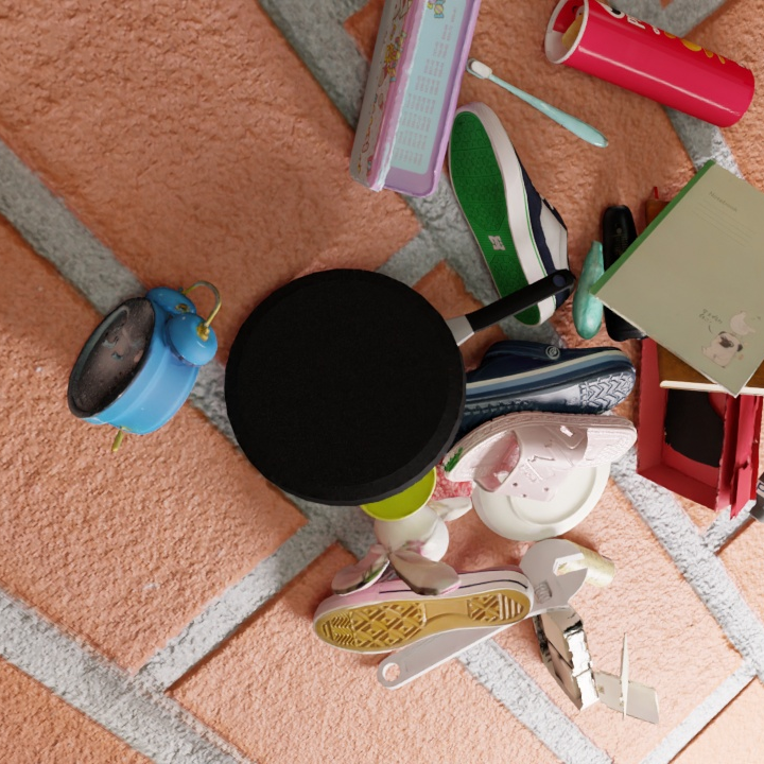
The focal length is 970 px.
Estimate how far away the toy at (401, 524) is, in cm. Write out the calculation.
Edge pixels: (331, 583), (458, 582)
Actual size across the view ≈ 13.2 cm
Size in the image = sqrt((458 - 331)^2 + (583 - 582)^2) = 127 px
Depth = focal length * actual size / size in the image = 970 * 13.2 / 127 = 100.8 cm
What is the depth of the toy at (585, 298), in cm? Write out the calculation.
Edge pixels: (592, 242), (590, 339)
Actual size across the view ≈ 10.3 cm
Size in the image = sqrt((592 - 590)^2 + (339 - 242)^2) = 97 px
Depth = focal length * actual size / size in the image = 970 * 10.3 / 97 = 103.0 cm
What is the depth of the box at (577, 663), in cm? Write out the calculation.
Edge pixels: (566, 606), (636, 718)
Actual size across the view ≈ 15.5 cm
Size in the image = sqrt((636 - 566)^2 + (718 - 606)^2) = 132 px
Depth = focal length * actual size / size in the image = 970 * 15.5 / 132 = 113.9 cm
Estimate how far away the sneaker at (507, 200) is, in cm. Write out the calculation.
Edge pixels: (460, 107), (553, 315)
Actual size across the view ≈ 22.8 cm
Size in the image = sqrt((553 - 460)^2 + (315 - 107)^2) = 228 px
Depth = focal length * actual size / size in the image = 970 * 22.8 / 228 = 97.0 cm
